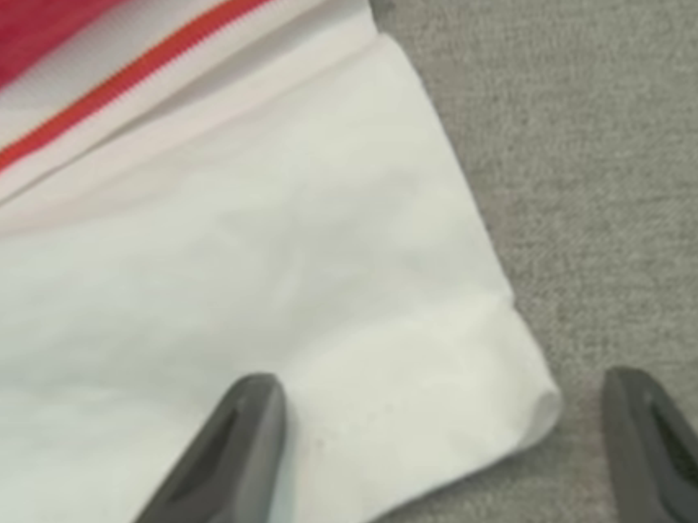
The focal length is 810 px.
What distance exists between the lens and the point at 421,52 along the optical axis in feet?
0.510

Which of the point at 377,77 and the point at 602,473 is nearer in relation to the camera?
the point at 602,473

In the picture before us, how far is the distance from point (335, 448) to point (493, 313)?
27 millimetres

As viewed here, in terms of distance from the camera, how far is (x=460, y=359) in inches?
4.02

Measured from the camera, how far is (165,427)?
10.2 cm

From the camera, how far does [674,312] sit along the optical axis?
0.344ft

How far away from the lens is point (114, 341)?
10.5cm

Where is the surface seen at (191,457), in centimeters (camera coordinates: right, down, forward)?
(-1.8, 2.2, 9.0)

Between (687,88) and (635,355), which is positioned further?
(687,88)

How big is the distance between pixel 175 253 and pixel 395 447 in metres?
0.039

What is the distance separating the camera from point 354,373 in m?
0.105

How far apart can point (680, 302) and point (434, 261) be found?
0.111 ft

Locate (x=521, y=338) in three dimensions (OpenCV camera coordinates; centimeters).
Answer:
(2.2, 1.0, 10.1)

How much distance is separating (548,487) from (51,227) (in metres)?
0.076

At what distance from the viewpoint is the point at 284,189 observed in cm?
11.4

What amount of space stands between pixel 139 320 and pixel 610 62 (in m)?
0.093

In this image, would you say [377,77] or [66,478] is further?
[377,77]

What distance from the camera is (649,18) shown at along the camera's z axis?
150 mm

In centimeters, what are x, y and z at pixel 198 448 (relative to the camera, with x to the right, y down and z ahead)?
(-1.7, 2.1, 9.1)

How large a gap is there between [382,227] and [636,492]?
50mm

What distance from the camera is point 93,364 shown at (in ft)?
0.344
